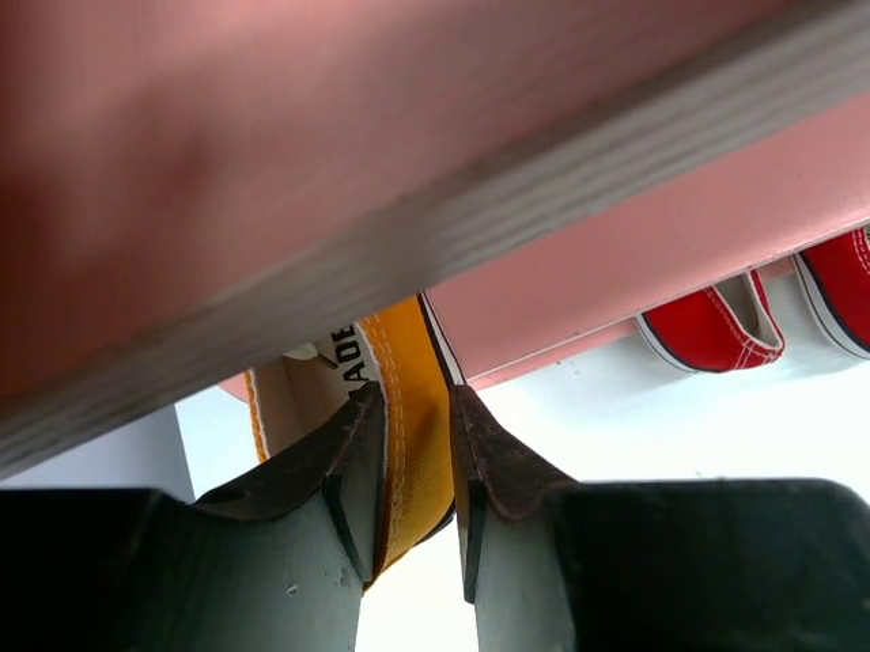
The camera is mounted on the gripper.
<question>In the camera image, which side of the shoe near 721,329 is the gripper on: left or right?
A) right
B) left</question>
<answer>B)</answer>
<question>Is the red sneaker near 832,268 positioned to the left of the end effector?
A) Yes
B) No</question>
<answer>B)</answer>
